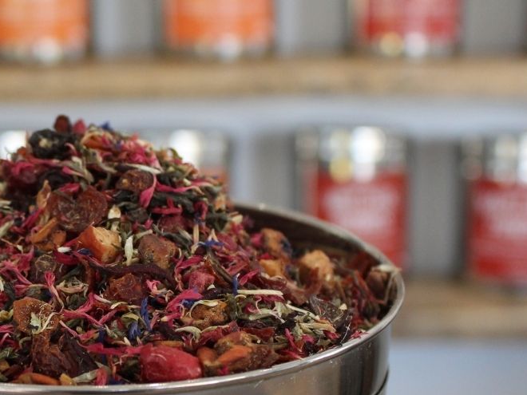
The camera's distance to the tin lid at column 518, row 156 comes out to 123 cm.
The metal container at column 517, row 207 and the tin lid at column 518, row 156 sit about 4 cm from each other.
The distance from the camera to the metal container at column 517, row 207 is 124 cm.
